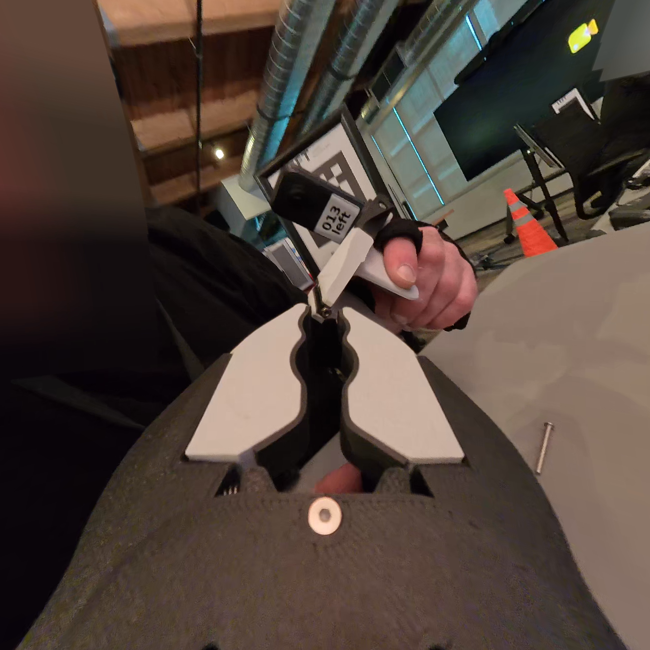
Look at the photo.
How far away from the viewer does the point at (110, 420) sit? 193 millimetres
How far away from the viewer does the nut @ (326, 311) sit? 148 millimetres
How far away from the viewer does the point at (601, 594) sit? 104 millimetres
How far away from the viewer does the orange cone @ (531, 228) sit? 2102 millimetres
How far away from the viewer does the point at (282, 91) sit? 2990 millimetres
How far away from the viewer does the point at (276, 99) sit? 3072 millimetres
